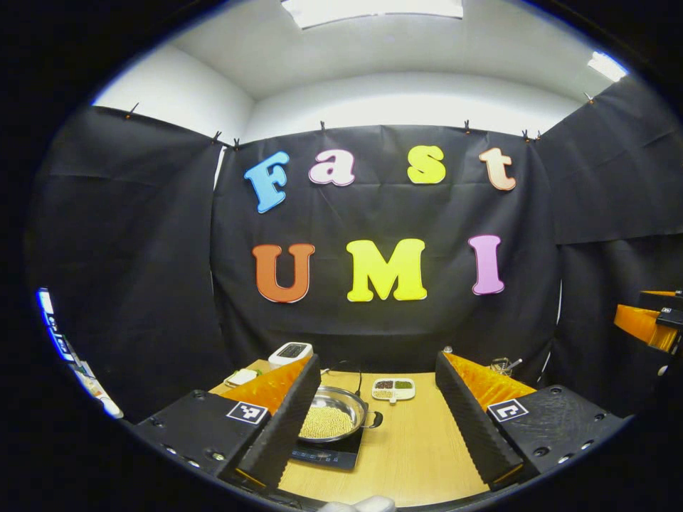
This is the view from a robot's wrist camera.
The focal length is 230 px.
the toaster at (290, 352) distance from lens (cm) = 77.9
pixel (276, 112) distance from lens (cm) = 136.4
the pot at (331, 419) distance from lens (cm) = 47.8
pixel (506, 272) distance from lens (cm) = 80.8
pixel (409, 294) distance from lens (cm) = 91.3
